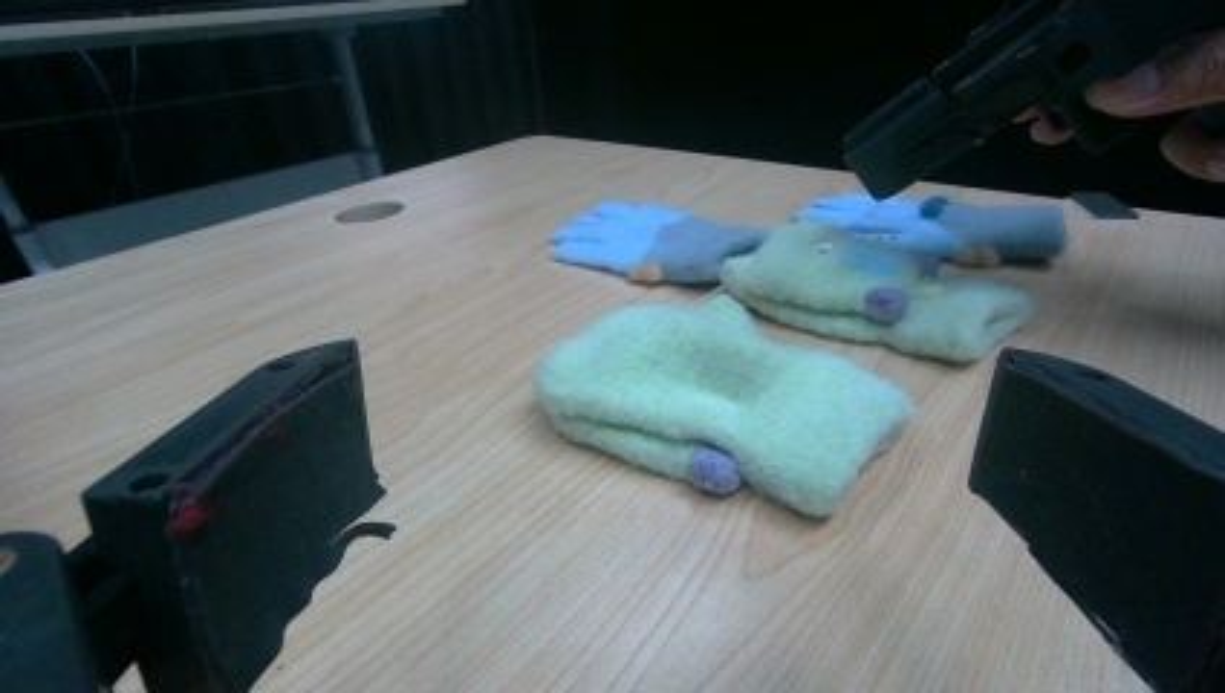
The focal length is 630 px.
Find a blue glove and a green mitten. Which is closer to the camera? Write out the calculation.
Blue glove: at (980, 238), depth ≈ 31.9 cm
Green mitten: at (717, 405), depth ≈ 19.4 cm
Comparison: 19.4 < 31.9
Answer: green mitten
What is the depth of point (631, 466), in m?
0.201
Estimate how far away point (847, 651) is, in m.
0.141
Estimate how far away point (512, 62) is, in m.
1.923
